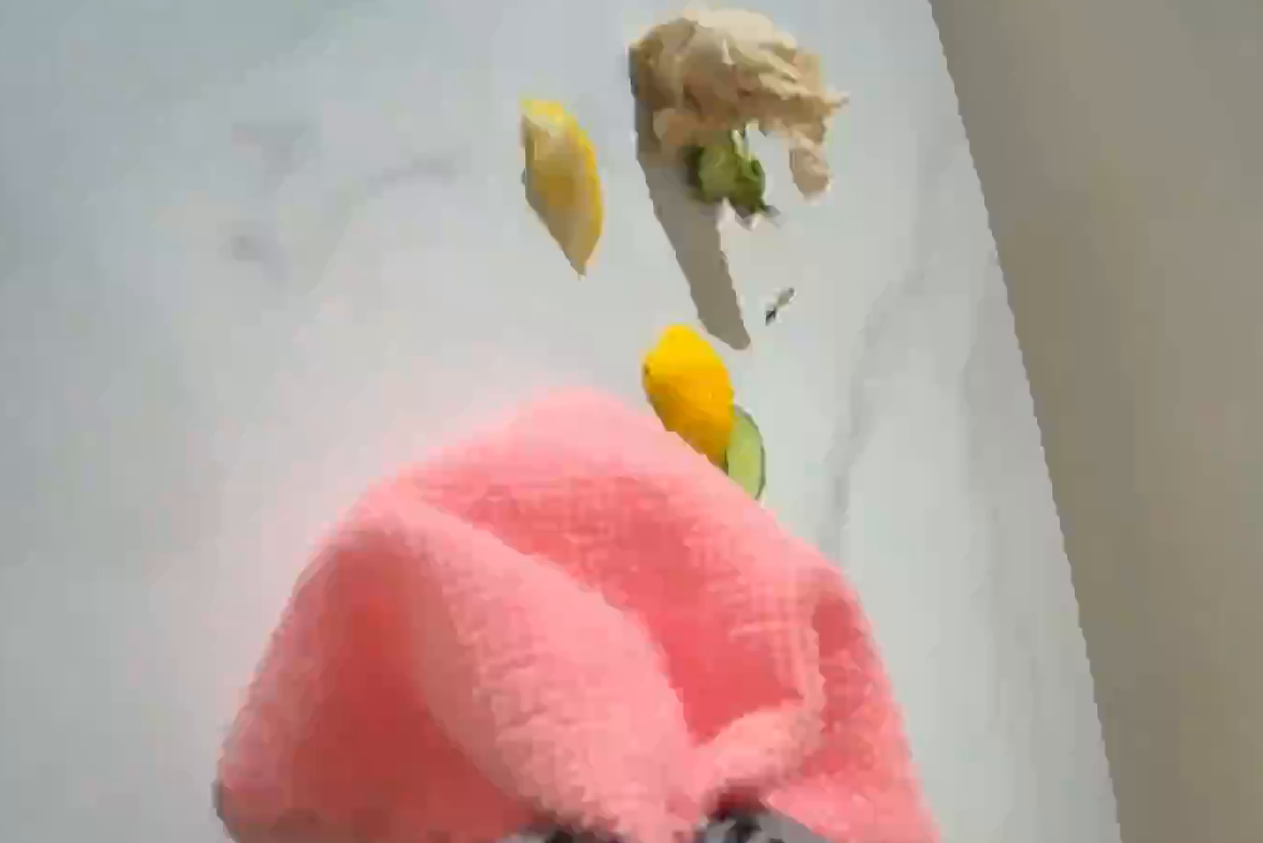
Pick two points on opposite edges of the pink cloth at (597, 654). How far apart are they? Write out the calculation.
True span: about 8.7 cm
Edge pixels: (245, 690), (870, 627)
Apparent span = sqrt((870 - 245)^2 + (690 - 627)^2) = 628 px
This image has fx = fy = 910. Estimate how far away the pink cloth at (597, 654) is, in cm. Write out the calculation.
Distance from the camera = focal length * true span / apparent span = 910 * 8.7 / 628 = 12.6 cm
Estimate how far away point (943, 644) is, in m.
0.43
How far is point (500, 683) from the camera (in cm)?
10.8
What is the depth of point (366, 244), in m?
0.16
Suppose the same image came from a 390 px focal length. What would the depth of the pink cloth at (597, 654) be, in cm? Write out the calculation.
Distance from the camera = focal length * true span / apparent span = 390 * 8.7 / 628 = 5.4 cm
